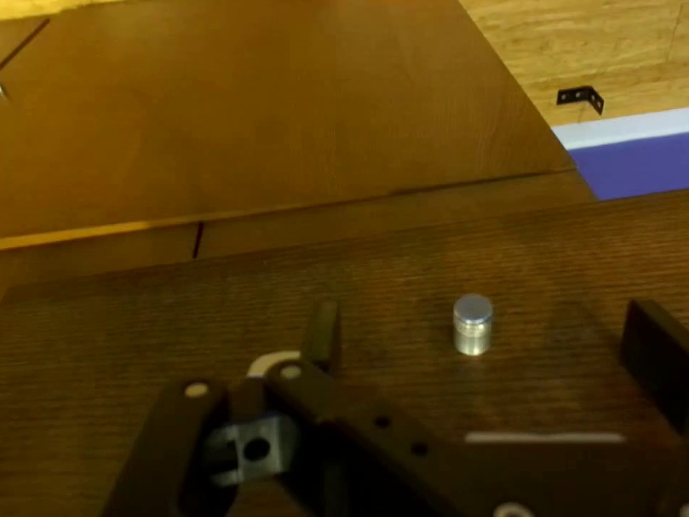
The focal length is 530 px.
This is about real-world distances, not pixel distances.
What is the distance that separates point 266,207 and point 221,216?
0.04m

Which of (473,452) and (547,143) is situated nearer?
(473,452)

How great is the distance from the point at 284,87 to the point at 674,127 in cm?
122.9

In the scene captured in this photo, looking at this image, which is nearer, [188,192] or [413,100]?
[188,192]

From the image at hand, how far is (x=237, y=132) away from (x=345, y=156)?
5.71 inches

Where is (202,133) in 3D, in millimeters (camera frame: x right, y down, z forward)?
(-164, -144, 626)

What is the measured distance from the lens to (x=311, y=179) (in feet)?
1.74

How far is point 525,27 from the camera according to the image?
1178 millimetres

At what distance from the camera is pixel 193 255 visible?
46.9 cm

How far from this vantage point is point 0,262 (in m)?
0.50

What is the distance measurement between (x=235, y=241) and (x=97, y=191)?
7.09 inches

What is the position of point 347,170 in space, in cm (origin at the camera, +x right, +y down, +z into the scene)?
(0.3, -8.9, 53.7)

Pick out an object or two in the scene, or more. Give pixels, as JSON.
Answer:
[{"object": "knob", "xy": [474, 326]}]

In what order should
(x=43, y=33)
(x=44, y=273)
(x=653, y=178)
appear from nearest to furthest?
(x=44, y=273) < (x=43, y=33) < (x=653, y=178)

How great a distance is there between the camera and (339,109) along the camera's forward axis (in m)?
0.64

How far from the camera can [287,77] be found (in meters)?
0.72

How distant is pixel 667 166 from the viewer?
4.443ft

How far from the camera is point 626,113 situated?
4.473ft
